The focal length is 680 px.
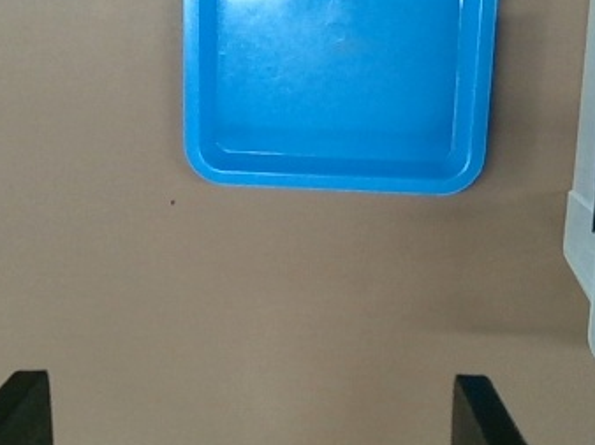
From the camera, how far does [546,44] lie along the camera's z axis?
0.584m

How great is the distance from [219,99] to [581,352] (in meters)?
0.418

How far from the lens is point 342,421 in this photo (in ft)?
2.308

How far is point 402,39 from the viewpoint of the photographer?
59.1 centimetres

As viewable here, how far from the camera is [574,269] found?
608 mm

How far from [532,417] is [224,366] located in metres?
0.306

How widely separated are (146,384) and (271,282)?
17.2 centimetres

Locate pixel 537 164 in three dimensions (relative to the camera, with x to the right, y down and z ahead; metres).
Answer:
(0.217, -0.053, 0.615)

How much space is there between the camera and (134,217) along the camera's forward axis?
0.659 metres

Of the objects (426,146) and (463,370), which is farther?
(463,370)

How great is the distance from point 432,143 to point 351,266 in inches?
5.50

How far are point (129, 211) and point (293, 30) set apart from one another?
23.3cm

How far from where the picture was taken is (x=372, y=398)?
2.276ft

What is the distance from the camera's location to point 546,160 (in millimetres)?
613

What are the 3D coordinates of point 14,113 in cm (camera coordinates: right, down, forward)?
(-26.9, -10.4, 63.9)

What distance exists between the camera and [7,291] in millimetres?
691

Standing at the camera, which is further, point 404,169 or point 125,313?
point 125,313

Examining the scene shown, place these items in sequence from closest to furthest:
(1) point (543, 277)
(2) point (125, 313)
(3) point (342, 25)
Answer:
(3) point (342, 25)
(1) point (543, 277)
(2) point (125, 313)

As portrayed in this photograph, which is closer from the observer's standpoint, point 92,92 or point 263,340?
point 92,92

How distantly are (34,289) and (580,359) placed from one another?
537 mm

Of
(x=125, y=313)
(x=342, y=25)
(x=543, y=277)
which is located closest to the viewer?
(x=342, y=25)

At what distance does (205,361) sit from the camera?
2.286 ft

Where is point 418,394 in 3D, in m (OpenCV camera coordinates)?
(0.118, 0.168, 0.689)
